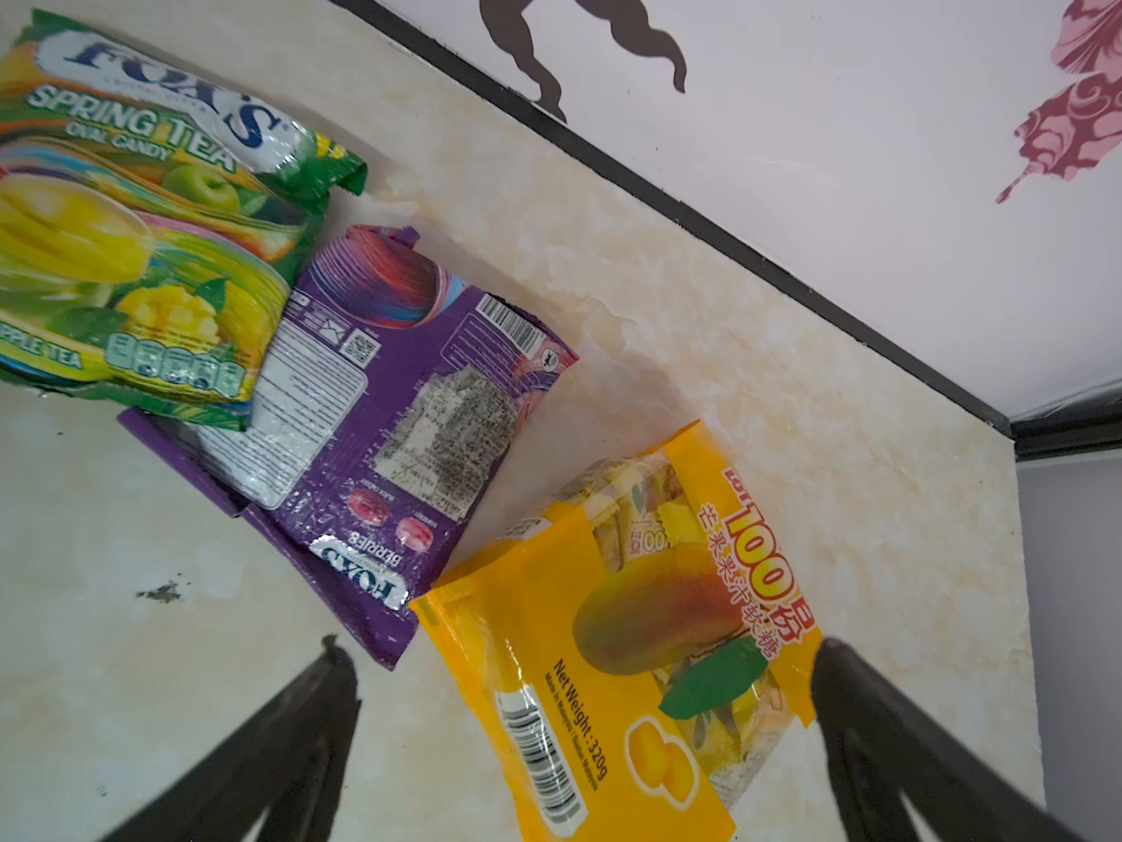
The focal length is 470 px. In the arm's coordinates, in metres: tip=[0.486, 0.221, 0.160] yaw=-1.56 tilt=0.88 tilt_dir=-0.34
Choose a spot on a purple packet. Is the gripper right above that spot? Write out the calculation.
Purple packet: at (379, 423)
Where the gripper would land: (484, 630)
Error right in the image ≈ -0.043 m
Error up in the image ≈ 0.074 m
Image right, in the arm's axes = (cos(yaw), sin(yaw)) = (cos(-1.56), sin(-1.56)) = (0.011, -1.000)
Image up, in the arm's axes = (-sin(yaw), cos(yaw)) = (1.000, 0.011)
Move = error right × image right + error up × image up = -0.043 × (0.011, -1.000) + 0.074 × (1.000, 0.011) = (0.074, 0.044) m
Target = tip + move = (0.486, 0.221) + (0.074, 0.044) = (0.560, 0.265) m
Length of the move = √(0.074² + 0.044²) = 0.086 m
Lined up (within 0.02 m)? 0.086 ≥ 0.02, so no
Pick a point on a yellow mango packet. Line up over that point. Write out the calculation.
Yellow mango packet: at (619, 640)
Where the gripper would land: (484, 630)
Error right in the image ≈ 0.055 m
Error up in the image ≈ -0.006 m
Image right, in the arm's axes = (cos(yaw), sin(yaw)) = (cos(-1.56), sin(-1.56)) = (0.011, -1.000)
Image up, in the arm's axes = (-sin(yaw), cos(yaw)) = (1.000, 0.011)
Move = error right × image right + error up × image up = 0.055 × (0.011, -1.000) + (-0.006) × (1.000, 0.011) = (-0.005, -0.055) m
Target = tip + move = (0.486, 0.221) + (-0.005, -0.055) = (0.481, 0.166) m
Length of the move = √((-0.005)² + (-0.055)²) = 0.055 m
Lined up already (within 0.02 m)? 0.055 ≥ 0.02, so no
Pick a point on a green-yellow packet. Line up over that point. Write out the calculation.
Green-yellow packet: at (109, 234)
Where the gripper would land: (484, 630)
Error right in the image ≈ -0.142 m
Error up in the image ≈ 0.127 m
Image right, in the arm's axes = (cos(yaw), sin(yaw)) = (cos(-1.56), sin(-1.56)) = (0.011, -1.000)
Image up, in the arm's axes = (-sin(yaw), cos(yaw)) = (1.000, 0.011)
Move = error right × image right + error up × image up = -0.142 × (0.011, -1.000) + 0.127 × (1.000, 0.011) = (0.125, 0.143) m
Target = tip + move = (0.486, 0.221) + (0.125, 0.143) = (0.611, 0.364) m
Length of the move = √(0.125² + 0.143²) = 0.190 m
Lined up already (within 0.02 m)? 0.190 ≥ 0.02, so no
